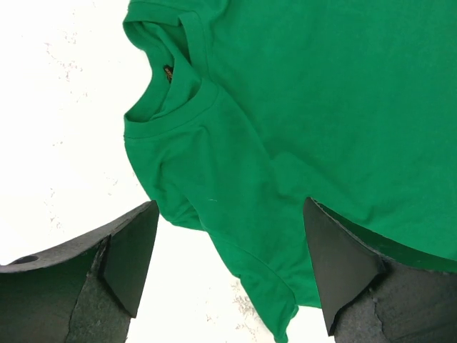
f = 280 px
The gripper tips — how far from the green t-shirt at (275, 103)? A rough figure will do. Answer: 0.18 meters.
